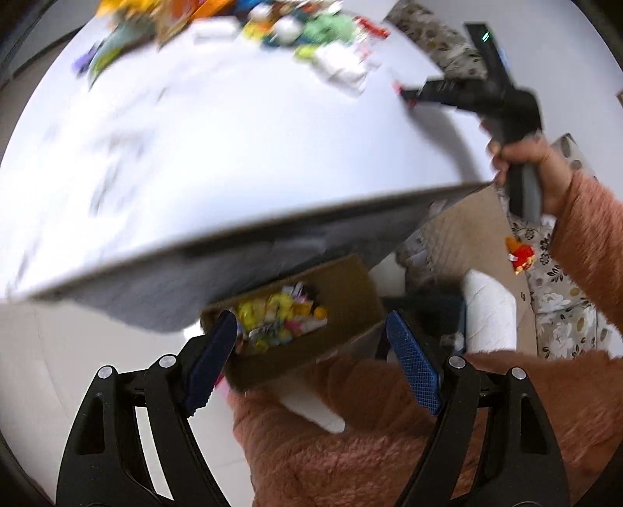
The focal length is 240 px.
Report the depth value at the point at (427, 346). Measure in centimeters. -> roughly 8.2cm
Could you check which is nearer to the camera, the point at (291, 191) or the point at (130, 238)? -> the point at (130, 238)
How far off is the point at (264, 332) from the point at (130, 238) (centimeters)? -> roughly 70.1cm
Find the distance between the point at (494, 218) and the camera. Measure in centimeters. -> roughly 93.7cm
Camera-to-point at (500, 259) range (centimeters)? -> roughly 84.8cm
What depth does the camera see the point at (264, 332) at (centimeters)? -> roughly 75.3cm
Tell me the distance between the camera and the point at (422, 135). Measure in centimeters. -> roughly 24.1cm
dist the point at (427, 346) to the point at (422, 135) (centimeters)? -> roughly 25.4cm
